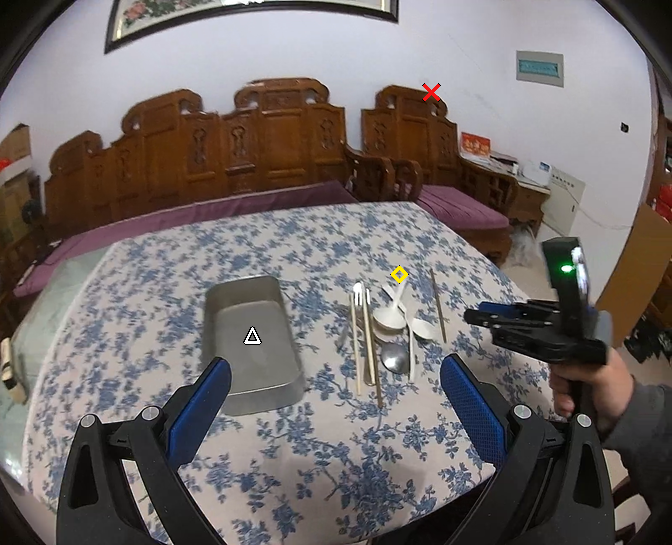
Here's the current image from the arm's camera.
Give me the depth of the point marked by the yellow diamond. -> It's roughly 519 mm from the lens.
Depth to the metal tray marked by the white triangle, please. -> That's 375 mm.
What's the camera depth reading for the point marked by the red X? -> About 1243 mm.
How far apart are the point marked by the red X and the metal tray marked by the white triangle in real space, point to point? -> 1752 mm
